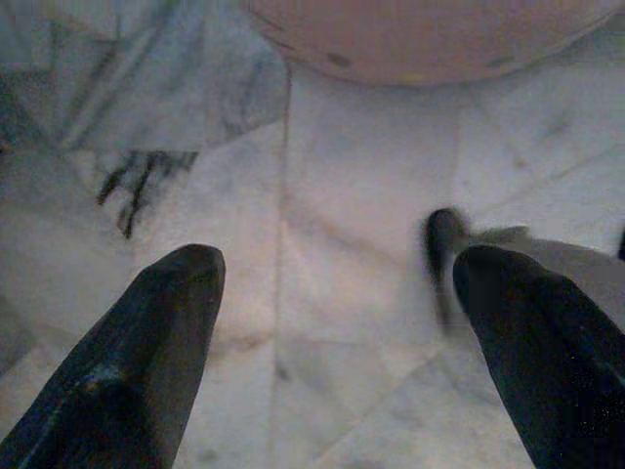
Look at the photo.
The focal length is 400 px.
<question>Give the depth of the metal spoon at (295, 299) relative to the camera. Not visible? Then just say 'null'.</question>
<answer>null</answer>
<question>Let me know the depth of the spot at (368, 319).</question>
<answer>Roughly 65 cm.</answer>
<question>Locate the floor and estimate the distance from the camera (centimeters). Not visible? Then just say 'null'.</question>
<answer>(342, 293), 65 cm</answer>
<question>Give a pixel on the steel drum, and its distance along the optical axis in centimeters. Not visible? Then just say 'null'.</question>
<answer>null</answer>
